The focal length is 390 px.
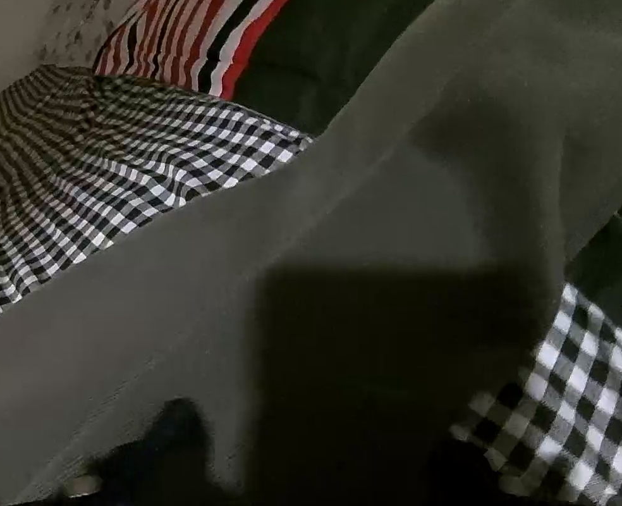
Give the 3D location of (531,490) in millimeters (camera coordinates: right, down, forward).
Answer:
(68, 68, 88)

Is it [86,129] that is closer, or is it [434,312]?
[434,312]

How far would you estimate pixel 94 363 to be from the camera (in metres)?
0.12

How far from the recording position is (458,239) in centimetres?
11.6

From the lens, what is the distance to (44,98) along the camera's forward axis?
424 millimetres

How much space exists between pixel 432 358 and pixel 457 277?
0.03 metres

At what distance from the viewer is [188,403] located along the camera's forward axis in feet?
0.32

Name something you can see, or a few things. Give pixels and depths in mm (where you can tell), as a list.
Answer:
- large grey-green garment [432, 197]
- black-and-white checked bedsheet [66, 190]: 236 mm

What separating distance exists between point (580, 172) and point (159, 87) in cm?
33.8

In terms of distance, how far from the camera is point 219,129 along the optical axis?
23.8 cm

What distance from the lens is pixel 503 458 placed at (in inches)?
3.83

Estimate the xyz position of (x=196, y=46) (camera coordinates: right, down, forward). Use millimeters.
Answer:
(-97, -186, 301)

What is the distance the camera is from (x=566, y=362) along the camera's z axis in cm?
11.0

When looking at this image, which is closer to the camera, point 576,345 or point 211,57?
point 576,345

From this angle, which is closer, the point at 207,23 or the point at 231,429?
the point at 231,429

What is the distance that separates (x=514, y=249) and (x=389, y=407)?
0.06 meters

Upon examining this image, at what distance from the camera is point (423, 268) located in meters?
0.12

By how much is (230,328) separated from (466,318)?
72mm
